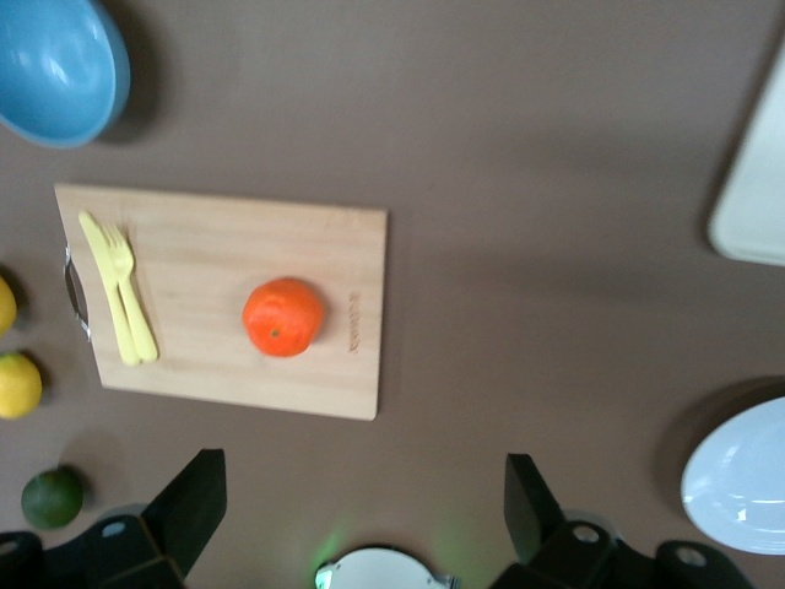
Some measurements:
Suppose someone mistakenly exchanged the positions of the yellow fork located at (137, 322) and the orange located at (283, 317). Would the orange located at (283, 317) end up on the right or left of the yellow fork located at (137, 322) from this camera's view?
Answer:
Left
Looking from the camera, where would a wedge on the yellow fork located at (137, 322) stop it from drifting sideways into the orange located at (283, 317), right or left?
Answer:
Right
